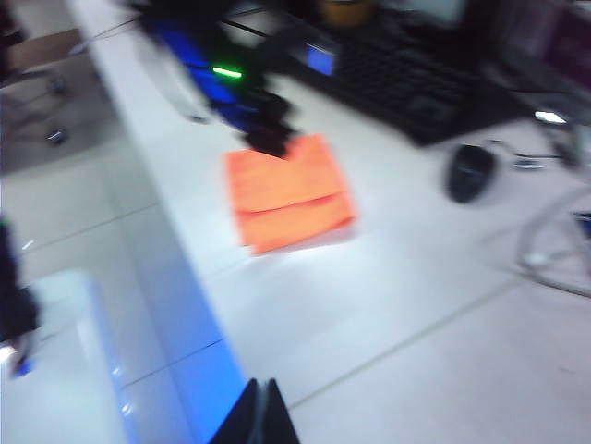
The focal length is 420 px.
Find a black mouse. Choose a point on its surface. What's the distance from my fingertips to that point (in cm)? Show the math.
Where the fingertips would meet: pixel (261, 384), depth: about 9.6 cm
Black mouse: pixel (473, 166), depth: about 56.4 cm
Ahead = object depth - fingertip depth = 56.4 - 9.6 = 46.8 cm
Right of the fingertips: about 24.0 cm
Down from the fingertips: about -10.9 cm
Total distance = sqrt(ahead^2 + right^2 + down^2) = sqrt(46.8^2 + 24.0^2 + (-10.9)^2) = 53.7 cm
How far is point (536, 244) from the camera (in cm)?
52.4
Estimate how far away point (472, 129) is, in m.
0.648
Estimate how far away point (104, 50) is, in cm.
82.7
